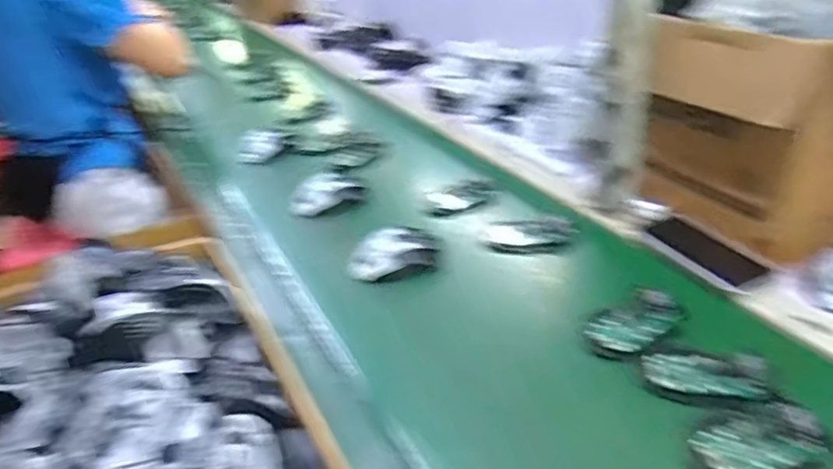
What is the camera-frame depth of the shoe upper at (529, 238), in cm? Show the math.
Edges: (482, 238), (577, 233)
Real span across the line of sight ~ 12.6 cm
Span in the image = sqrt((577 - 482)**2 + (238 - 233)**2) = 95 px
Focal length ~ 620 px
Distance from the camera = focal length * real span / span in the image = 620 * 12.6 / 95 = 82.2 cm
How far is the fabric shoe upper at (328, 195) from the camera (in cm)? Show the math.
Edges: (289, 207), (363, 182)
Real span across the line of sight ~ 11.8 cm
Span in the image = sqrt((363 - 289)**2 + (207 - 182)**2) = 78 px
Distance from the camera = focal length * real span / span in the image = 620 * 11.8 / 78 = 93.8 cm
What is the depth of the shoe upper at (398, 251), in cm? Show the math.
Edges: (348, 260), (439, 250)
Real span across the line of sight ~ 11.7 cm
Span in the image = sqrt((439 - 348)**2 + (260 - 250)**2) = 92 px
Distance from the camera = focal length * real span / span in the image = 620 * 11.7 / 92 = 78.8 cm
